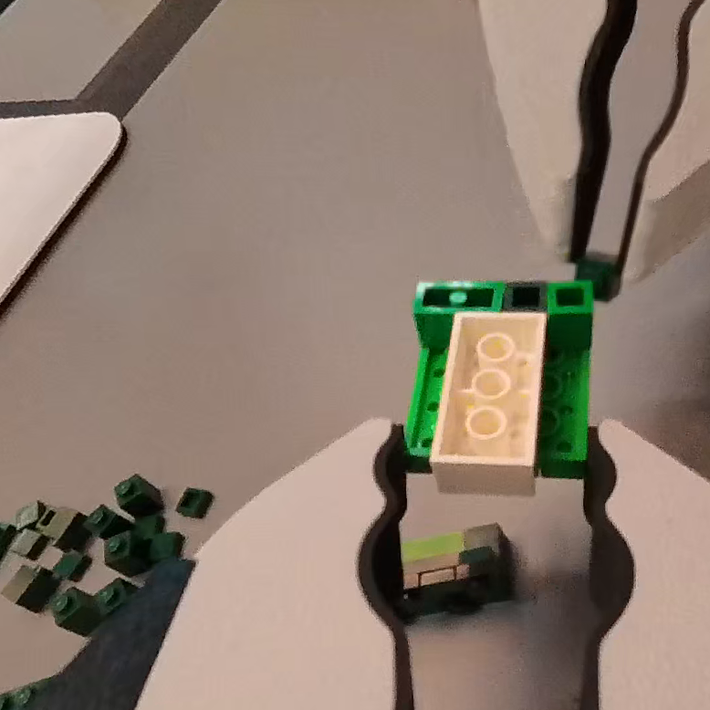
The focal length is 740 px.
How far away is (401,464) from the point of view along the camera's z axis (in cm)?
12.4

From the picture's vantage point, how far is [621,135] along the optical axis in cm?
23.5

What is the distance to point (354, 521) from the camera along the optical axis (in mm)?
100

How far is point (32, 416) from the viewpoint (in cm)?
27.7

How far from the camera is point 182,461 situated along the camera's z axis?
0.230 meters

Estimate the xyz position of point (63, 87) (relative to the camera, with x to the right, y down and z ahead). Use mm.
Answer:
(-139, -127, 441)

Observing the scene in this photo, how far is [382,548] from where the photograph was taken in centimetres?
9.6

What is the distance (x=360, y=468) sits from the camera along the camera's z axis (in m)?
0.112

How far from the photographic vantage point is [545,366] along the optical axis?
0.123 meters

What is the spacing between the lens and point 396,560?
102 mm
